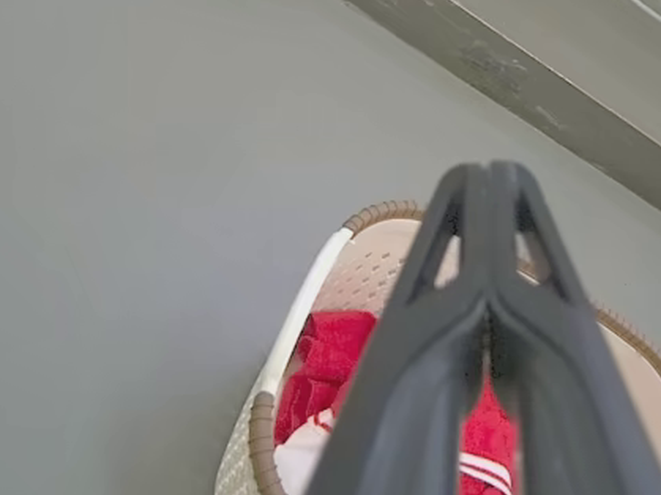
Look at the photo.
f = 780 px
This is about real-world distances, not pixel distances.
point-to-point distance the spot at pixel <617, 24>–the spot at pixel <581, 92> = 17.6cm
more remote of the spot at pixel <51, 456> and the spot at pixel <508, 125> = the spot at pixel <508, 125>
sensor-to-spot at pixel <141, 344> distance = 52.6cm
depth reading for the spot at pixel <617, 24> = 86.0cm
depth reading for the spot at pixel <365, 271> = 53.6cm
distance from camera to the spot at pixel <592, 141> = 79.0cm
the spot at pixel <508, 125> / the spot at pixel <141, 344> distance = 44.3cm
